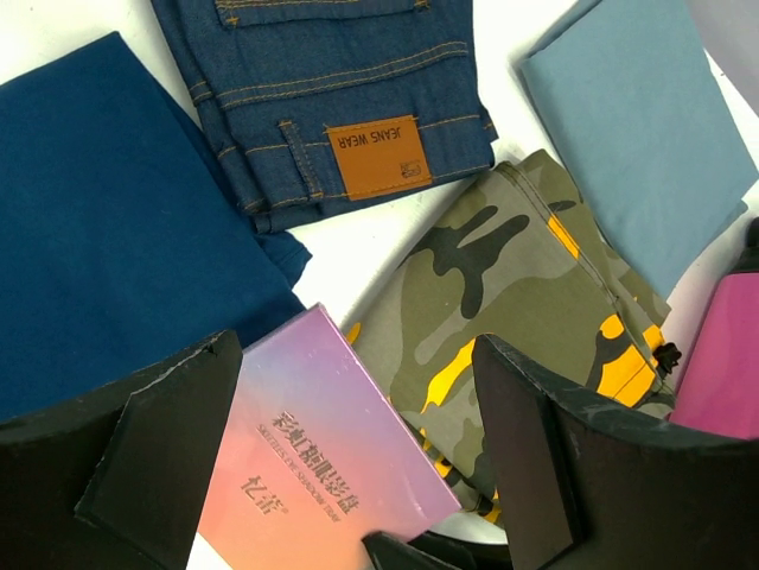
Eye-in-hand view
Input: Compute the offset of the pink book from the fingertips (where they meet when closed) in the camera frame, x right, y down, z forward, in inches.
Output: [-1.1, 4.0, 6.2]
